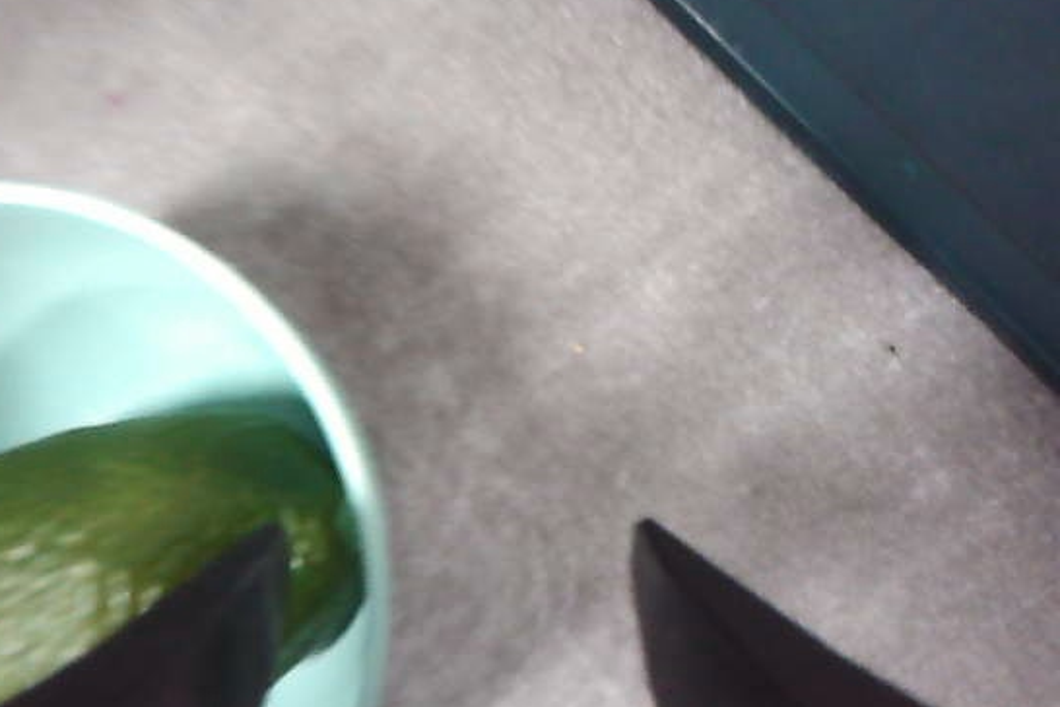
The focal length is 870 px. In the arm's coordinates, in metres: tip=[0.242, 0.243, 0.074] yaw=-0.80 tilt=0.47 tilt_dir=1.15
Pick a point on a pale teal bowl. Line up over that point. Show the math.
Pale teal bowl: at (0, 315)
Where the gripper would land: (503, 507)
Gap right in the picture ~ -0.093 m
Gap up in the picture ~ 0.036 m
Picture right, in the arm's axes = (cos(yaw), sin(yaw)) = (cos(-0.80), sin(-0.80)) = (0.697, -0.717)
Picture up, in the arm's axes = (-sin(yaw), cos(yaw)) = (0.717, 0.697)
Move = gap right * picture right + gap up * picture up = -0.093 * (0.697, -0.717) + 0.036 * (0.717, 0.697) = (-0.039, 0.092) m
New position = tip + move = (0.242, 0.243) + (-0.039, 0.092) = (0.203, 0.335) m
Distance to move = sqrt((-0.039)**2 + 0.092**2) = 0.100 m
Lined up before the move (within 0.02 m)? 0.100 >= 0.02, so no
